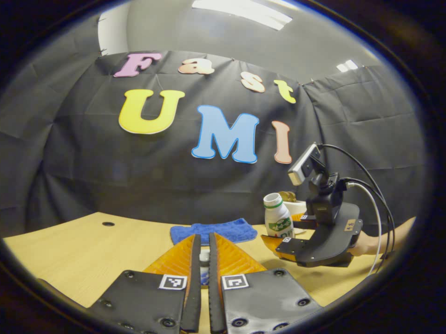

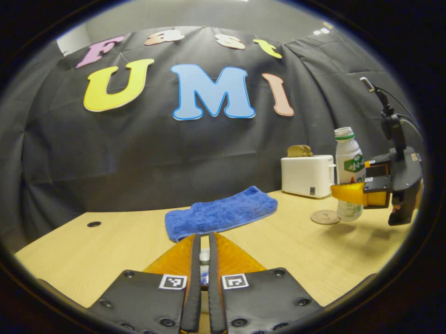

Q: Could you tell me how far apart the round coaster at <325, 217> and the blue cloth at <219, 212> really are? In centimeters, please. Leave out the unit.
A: 30.9
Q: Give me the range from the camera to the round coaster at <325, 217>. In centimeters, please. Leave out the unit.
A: 31.5
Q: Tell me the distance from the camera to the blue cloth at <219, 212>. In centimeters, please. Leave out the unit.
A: 40.6
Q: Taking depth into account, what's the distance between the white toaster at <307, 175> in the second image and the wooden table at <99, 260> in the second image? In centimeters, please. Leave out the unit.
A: 69.0
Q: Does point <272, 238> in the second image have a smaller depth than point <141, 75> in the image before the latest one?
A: yep
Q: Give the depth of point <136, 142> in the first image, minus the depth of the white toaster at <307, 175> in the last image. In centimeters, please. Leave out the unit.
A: 13.2
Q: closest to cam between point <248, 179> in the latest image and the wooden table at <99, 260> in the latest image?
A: wooden table at <99, 260> in the latest image
